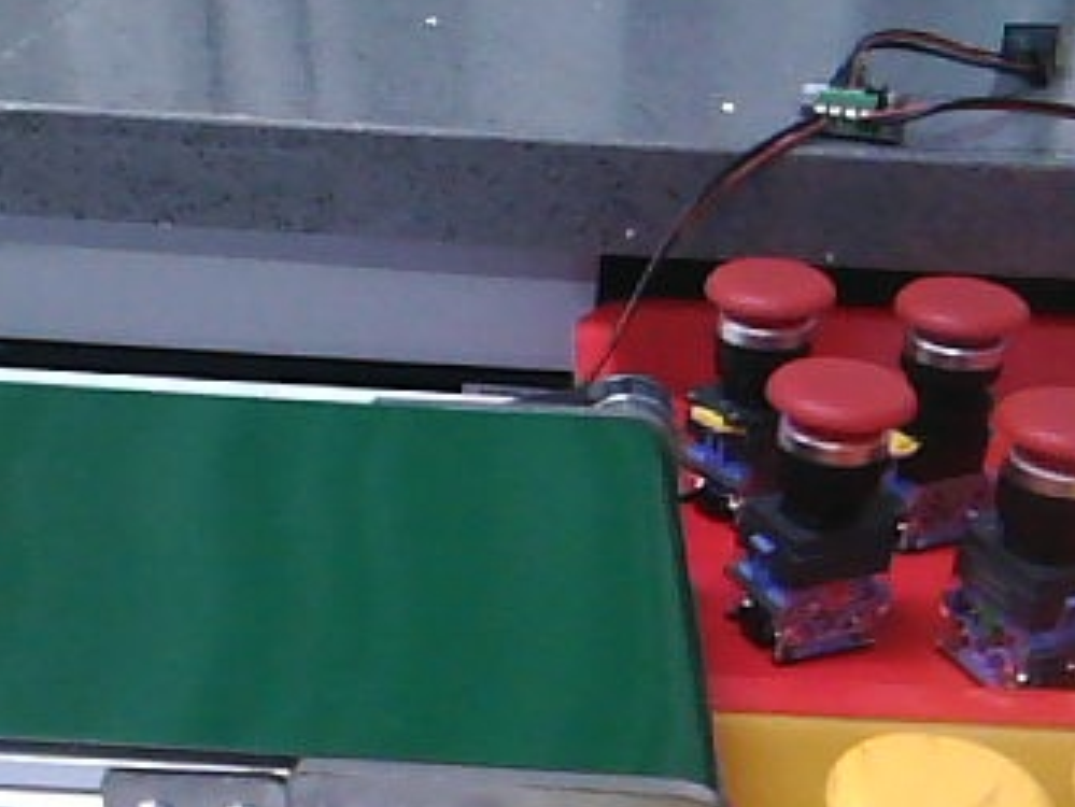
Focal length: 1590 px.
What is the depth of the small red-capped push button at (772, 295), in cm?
45.4
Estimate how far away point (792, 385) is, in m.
0.409
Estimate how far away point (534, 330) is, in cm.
58.2
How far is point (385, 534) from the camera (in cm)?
35.5
